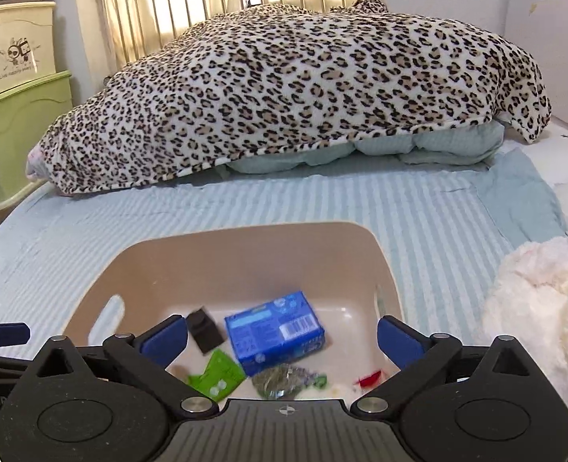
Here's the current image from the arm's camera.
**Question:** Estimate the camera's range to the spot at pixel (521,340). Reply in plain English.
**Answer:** The spot at pixel (521,340) sits about 6.6 inches away.

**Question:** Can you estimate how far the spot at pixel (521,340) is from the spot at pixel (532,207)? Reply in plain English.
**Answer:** Around 15.8 inches.

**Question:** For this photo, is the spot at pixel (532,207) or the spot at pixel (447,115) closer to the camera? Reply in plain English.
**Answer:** The spot at pixel (532,207) is closest.

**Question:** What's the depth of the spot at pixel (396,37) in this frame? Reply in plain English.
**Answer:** 19.2 inches from the camera.

